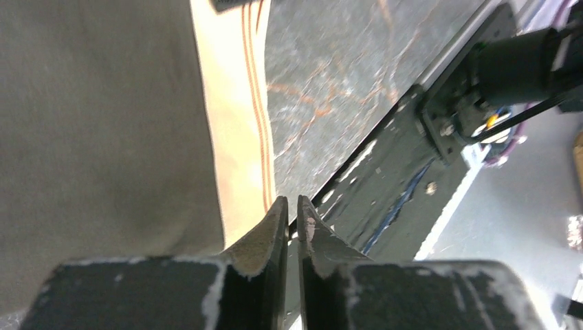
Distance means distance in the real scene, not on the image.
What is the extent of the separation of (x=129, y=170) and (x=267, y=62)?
100 millimetres

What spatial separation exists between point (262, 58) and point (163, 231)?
11.3 centimetres

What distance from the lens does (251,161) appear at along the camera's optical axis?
174 mm

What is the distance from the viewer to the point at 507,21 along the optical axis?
0.326 meters

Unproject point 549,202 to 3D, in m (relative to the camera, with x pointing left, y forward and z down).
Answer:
(-0.370, 0.430, 0.053)

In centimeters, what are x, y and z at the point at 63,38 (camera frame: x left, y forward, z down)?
(10.3, 13.1, -5.7)

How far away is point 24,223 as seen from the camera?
0.418ft

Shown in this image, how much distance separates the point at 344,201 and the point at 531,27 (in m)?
0.357

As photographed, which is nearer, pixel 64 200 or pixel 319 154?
pixel 64 200

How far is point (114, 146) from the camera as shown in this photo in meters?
0.143

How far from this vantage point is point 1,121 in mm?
122

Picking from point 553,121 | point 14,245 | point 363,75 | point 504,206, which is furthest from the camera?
point 553,121

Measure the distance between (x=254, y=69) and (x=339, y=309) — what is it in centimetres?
16.1

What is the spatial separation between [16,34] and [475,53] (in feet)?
1.099

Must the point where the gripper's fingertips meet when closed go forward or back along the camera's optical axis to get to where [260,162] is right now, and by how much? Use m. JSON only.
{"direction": "forward", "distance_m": 0.028}

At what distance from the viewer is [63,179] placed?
13.3 cm

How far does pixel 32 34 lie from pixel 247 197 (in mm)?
122

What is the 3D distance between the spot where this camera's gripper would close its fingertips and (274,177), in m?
0.045

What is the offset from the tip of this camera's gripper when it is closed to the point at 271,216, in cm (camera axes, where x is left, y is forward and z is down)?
(0.7, -3.4, 0.1)

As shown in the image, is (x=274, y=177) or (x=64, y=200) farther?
(x=274, y=177)

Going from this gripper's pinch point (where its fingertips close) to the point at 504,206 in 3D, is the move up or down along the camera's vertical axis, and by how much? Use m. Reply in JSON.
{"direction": "down", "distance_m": 0.031}

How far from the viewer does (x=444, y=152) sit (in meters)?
0.274

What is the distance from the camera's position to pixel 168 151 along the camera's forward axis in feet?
0.506

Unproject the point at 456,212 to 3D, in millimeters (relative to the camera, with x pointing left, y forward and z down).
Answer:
(-162, 300, 47)

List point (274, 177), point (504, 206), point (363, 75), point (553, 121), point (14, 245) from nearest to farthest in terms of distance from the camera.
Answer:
point (14, 245) < point (274, 177) < point (363, 75) < point (504, 206) < point (553, 121)

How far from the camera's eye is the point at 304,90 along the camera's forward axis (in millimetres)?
199

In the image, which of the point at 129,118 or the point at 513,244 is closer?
the point at 129,118
